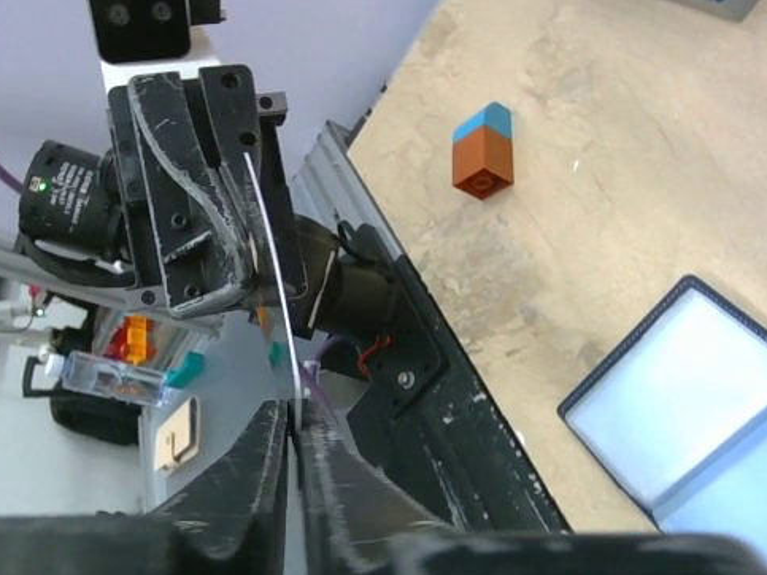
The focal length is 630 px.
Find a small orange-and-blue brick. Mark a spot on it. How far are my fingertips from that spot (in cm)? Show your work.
Where the fingertips would meet: pixel (292, 413), depth ~ 14.9 cm
Small orange-and-blue brick: pixel (481, 142), depth ~ 45.1 cm
Ahead = object depth - fingertip depth = 45.1 - 14.9 = 30.2 cm
Right of the fingertips ~ 13.4 cm
Down from the fingertips ~ -16.0 cm
Straight-line distance = sqrt(ahead**2 + right**2 + down**2) = sqrt(30.2**2 + 13.4**2 + (-16.0)**2) = 36.7 cm
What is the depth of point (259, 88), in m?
0.68
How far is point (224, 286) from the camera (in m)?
0.21
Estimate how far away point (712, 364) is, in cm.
29.1
